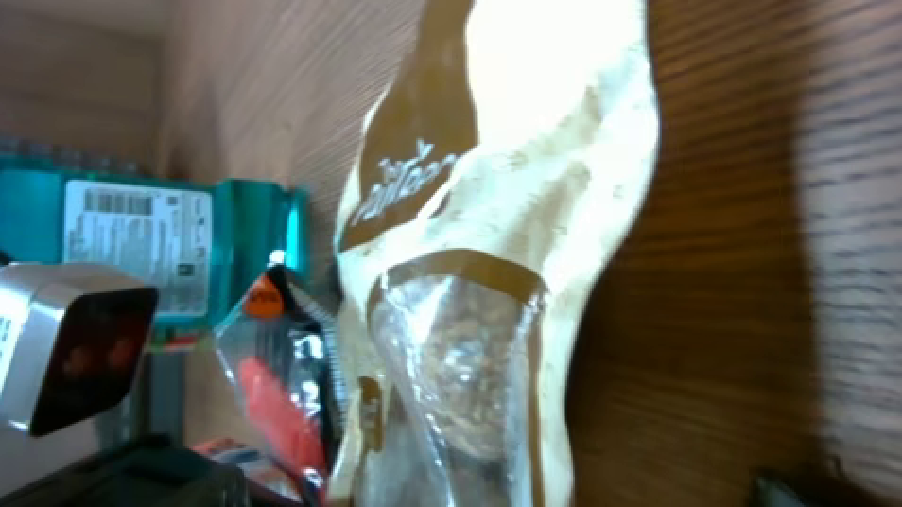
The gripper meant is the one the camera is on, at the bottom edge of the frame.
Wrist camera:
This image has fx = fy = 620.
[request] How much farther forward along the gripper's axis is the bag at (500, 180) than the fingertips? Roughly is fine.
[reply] Around 4cm forward.
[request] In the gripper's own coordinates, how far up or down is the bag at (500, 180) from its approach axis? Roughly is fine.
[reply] The gripper should go 4cm up.
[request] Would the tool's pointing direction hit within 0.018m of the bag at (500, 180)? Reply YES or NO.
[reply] NO
